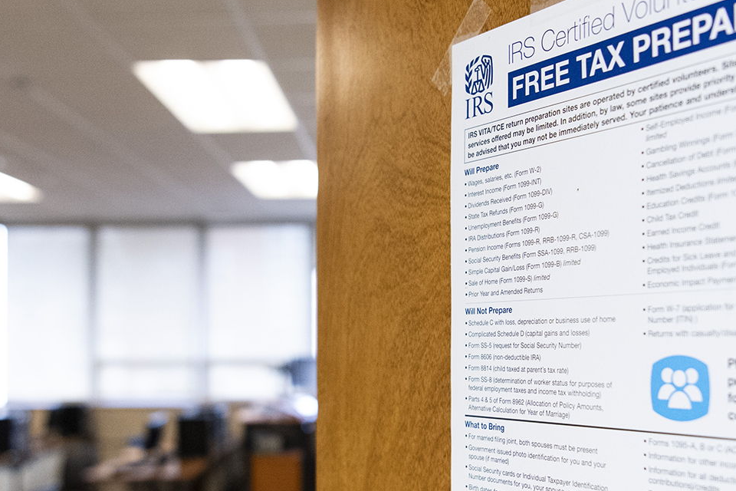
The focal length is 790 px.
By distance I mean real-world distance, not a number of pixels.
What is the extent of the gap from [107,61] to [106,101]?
0.69 meters

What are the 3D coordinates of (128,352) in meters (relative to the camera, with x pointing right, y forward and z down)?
(-2.86, 9.37, 1.28)

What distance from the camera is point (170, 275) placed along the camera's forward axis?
9470 millimetres

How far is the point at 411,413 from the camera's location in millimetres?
873

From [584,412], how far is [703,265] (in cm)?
17

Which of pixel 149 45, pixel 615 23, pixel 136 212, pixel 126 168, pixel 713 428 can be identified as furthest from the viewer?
pixel 136 212

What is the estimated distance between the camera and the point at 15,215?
8.84 m

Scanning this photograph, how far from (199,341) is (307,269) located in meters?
1.55

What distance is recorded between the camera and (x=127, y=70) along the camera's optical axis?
416 centimetres

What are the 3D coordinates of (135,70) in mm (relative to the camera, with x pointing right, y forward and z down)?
(-1199, 4162, -889)

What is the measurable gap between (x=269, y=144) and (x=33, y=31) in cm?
234

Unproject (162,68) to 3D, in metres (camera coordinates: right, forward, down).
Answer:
(-1.05, 4.15, -0.90)

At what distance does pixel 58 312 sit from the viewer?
9388 millimetres

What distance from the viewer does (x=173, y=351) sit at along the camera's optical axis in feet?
30.7

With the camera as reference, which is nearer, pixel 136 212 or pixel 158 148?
pixel 158 148

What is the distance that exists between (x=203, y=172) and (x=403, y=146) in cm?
596

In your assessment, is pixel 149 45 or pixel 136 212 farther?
pixel 136 212

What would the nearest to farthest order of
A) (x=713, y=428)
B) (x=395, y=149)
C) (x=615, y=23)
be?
(x=713, y=428) < (x=615, y=23) < (x=395, y=149)

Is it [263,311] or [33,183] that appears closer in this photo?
[33,183]

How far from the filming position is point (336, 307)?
3.23ft

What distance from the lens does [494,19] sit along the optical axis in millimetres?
834

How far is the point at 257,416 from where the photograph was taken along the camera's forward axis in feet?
24.1

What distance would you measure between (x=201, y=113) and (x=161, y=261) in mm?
4847
